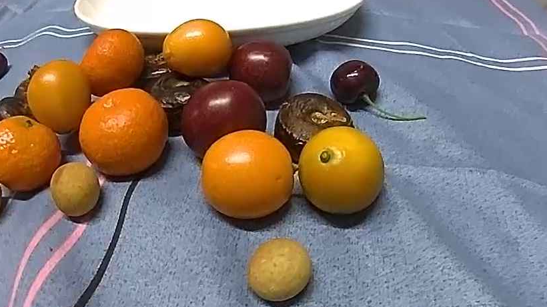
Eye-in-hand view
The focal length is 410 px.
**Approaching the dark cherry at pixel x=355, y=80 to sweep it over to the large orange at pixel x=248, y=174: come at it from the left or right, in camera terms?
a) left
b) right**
b

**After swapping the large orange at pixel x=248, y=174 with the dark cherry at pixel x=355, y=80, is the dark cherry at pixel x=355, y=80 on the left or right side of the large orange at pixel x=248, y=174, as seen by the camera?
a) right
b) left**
b

